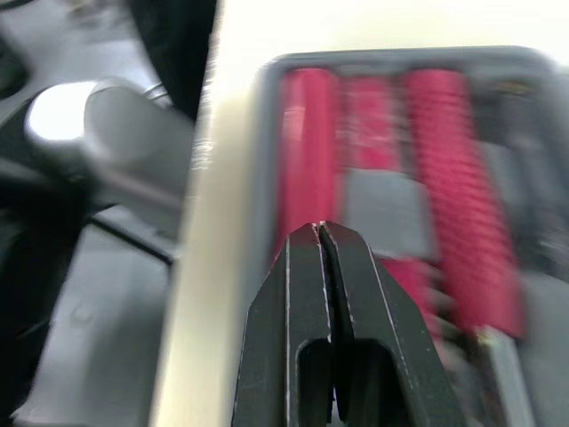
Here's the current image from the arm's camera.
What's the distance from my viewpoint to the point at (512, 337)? about 3.7 inches
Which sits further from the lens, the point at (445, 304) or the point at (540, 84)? the point at (540, 84)
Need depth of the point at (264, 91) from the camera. about 5.6 inches
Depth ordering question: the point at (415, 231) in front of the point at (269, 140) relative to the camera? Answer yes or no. yes
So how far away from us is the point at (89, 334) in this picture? about 31.2 inches
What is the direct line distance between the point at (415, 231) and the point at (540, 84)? about 3.1 inches
